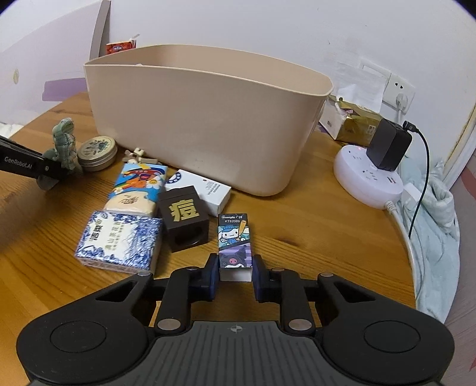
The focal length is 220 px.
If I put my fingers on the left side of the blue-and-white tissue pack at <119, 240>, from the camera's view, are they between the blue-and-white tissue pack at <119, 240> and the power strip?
no
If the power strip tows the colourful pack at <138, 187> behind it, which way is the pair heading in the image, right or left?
right
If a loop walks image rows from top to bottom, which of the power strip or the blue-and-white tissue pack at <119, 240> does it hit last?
the blue-and-white tissue pack
